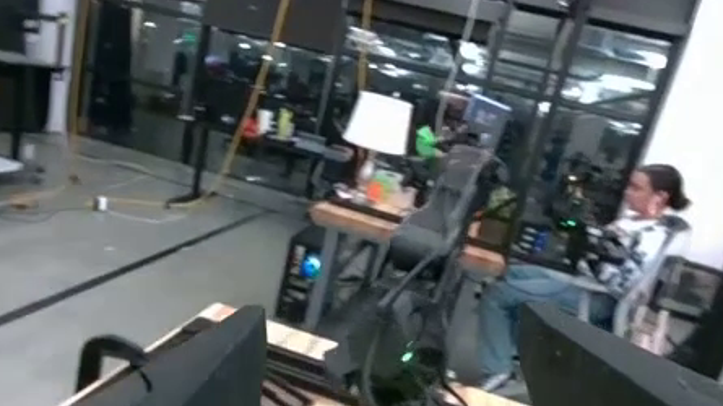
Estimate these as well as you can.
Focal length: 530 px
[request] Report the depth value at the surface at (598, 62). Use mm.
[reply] Approximately 4652 mm
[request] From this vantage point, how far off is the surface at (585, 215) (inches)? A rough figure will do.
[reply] Approximately 89 in
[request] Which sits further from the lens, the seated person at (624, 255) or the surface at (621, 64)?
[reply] The surface at (621, 64)
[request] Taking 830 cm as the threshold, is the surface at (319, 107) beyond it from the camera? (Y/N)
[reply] N
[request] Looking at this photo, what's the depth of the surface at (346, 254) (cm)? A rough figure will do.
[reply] Approximately 286 cm
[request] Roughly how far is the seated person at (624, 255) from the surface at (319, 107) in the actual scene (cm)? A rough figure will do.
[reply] Approximately 344 cm
